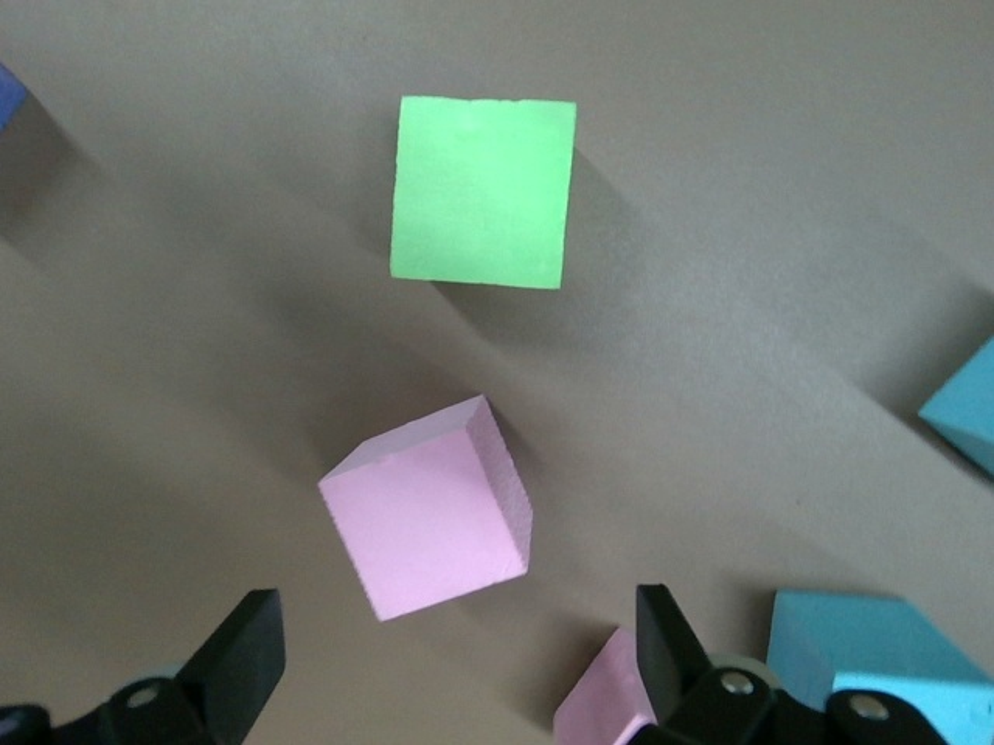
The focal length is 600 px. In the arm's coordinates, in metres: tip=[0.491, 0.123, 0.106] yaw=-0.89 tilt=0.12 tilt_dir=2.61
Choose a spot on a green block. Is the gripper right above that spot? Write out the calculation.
Green block: at (482, 193)
Going straight down, the gripper lands at: (484, 519)
Error right in the picture ≈ 0.002 m
Error up in the picture ≈ 0.113 m
Picture right, in the arm's axes = (cos(yaw), sin(yaw)) = (cos(-0.89), sin(-0.89)) = (0.629, -0.777)
Picture up, in the arm's axes = (-sin(yaw), cos(yaw)) = (0.777, 0.629)
Move = error right · picture right + error up · picture up = 0.002 · (0.629, -0.777) + 0.113 · (0.777, 0.629) = (0.089, 0.070) m
Goal = tip + move = (0.491, 0.123) + (0.089, 0.070) = (0.580, 0.193) m
Length of the move = √(0.089² + 0.070²) = 0.113 m
Lined up (within 0.02 m)? 0.113 ≥ 0.02, so no
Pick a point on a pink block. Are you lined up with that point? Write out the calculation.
Pink block: at (429, 505)
Going straight down, the gripper lands at: (484, 519)
Error right in the picture ≈ -0.019 m
Error up in the picture ≈ 0.005 m
Picture right, in the arm's axes = (cos(yaw), sin(yaw)) = (cos(-0.89), sin(-0.89)) = (0.629, -0.777)
Picture up, in the arm's axes = (-sin(yaw), cos(yaw)) = (0.777, 0.629)
Move = error right · picture right + error up · picture up = -0.019 · (0.629, -0.777) + 0.005 · (0.777, 0.629) = (-0.008, 0.018) m
Goal = tip + move = (0.491, 0.123) + (-0.008, 0.018) = (0.483, 0.141) m
Length of the move = √((-0.008)² + 0.018²) = 0.01970 m
Lined up (within 0.02 m)? 0.01970 < 0.02, so yes
